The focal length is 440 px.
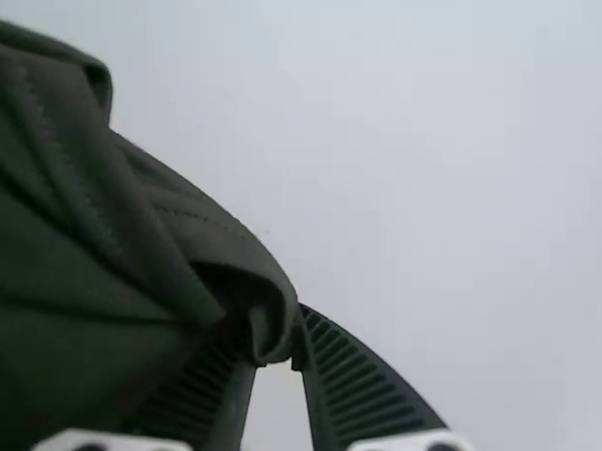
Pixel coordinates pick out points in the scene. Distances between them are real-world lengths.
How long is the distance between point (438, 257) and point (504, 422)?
144mm

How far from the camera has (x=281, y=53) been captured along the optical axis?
0.858 feet

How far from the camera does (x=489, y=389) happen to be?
31.6 centimetres

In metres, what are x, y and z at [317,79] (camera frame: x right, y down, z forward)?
(0.010, -0.089, 0.265)

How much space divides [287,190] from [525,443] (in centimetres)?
26.6

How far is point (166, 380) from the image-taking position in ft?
0.296

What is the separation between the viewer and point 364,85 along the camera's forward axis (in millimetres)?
267

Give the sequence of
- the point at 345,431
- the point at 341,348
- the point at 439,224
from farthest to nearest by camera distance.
the point at 439,224
the point at 341,348
the point at 345,431

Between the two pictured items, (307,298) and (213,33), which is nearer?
(213,33)

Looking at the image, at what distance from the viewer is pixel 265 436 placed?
36.8cm

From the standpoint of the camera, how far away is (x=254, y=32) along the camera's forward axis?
25.9 cm

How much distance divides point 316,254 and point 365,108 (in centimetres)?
9.8

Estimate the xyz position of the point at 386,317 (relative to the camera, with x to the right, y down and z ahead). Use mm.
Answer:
(59, 63, 298)

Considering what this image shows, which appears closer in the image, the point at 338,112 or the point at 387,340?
the point at 338,112

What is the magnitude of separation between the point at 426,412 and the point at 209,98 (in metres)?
0.229

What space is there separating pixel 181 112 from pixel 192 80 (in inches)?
0.78

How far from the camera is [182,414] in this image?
0.275 ft

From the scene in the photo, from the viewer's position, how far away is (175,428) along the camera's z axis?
81 mm

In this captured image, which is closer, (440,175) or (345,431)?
(345,431)

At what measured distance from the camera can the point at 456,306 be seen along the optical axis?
11.71 inches

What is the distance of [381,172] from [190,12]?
14.8cm

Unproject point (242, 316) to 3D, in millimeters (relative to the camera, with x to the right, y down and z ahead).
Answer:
(-16, 25, 118)

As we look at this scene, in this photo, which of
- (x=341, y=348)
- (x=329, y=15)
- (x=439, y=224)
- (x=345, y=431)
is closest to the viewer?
(x=345, y=431)
